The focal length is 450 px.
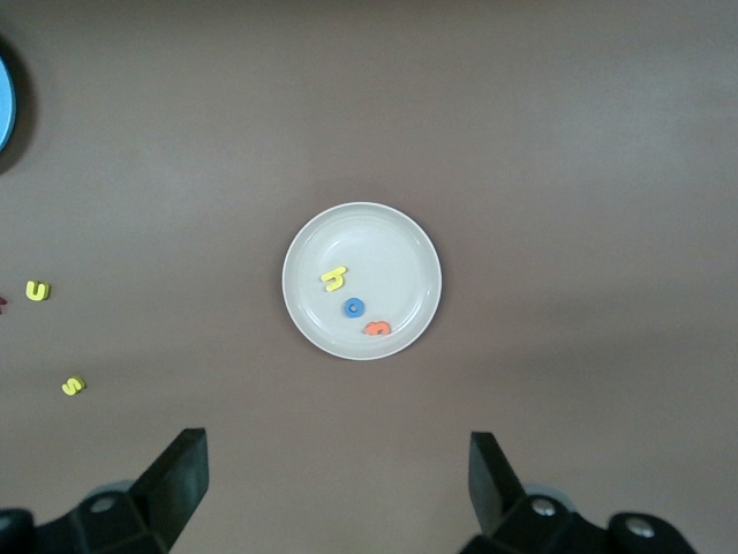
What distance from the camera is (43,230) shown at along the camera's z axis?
0.58 meters

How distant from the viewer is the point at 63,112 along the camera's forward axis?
55.6 centimetres

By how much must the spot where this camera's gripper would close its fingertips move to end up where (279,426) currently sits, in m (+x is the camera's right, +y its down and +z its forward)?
(-0.115, 0.141, 0.443)

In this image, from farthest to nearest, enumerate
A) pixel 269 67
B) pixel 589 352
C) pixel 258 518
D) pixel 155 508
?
pixel 258 518
pixel 589 352
pixel 269 67
pixel 155 508

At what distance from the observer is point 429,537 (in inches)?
24.48

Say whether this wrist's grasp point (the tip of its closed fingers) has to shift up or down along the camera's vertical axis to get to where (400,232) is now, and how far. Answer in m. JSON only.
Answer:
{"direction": "up", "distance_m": 0.117}

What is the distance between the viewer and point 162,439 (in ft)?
2.01

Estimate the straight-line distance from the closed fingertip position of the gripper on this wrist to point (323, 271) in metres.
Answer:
0.42

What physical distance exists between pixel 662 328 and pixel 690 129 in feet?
0.82

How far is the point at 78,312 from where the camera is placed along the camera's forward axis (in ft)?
1.93

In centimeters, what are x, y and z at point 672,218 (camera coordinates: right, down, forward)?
(38.1, -7.6, 56.0)

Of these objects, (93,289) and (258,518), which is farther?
(258,518)

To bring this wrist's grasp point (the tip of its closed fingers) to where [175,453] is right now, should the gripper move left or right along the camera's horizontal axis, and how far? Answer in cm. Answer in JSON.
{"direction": "left", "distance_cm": 4.6}

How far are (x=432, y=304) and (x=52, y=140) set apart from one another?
52.5 centimetres

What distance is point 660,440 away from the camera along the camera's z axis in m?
0.59

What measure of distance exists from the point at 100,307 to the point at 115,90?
0.28 m

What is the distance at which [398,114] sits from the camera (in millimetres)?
551

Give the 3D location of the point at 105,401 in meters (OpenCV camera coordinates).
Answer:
(-0.365, 0.167, 0.606)

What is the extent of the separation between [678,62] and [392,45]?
34.8cm

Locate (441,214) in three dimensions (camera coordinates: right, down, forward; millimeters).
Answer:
(87, -82, 565)

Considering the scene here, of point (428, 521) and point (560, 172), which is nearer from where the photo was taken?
point (560, 172)

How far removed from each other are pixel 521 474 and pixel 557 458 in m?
0.05

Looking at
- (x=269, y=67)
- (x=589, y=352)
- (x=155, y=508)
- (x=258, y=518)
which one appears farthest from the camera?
(x=258, y=518)

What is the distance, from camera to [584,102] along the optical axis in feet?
1.79

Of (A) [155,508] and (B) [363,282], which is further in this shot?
(B) [363,282]

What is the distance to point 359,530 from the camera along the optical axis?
2.047 feet

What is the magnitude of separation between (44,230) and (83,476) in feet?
1.13
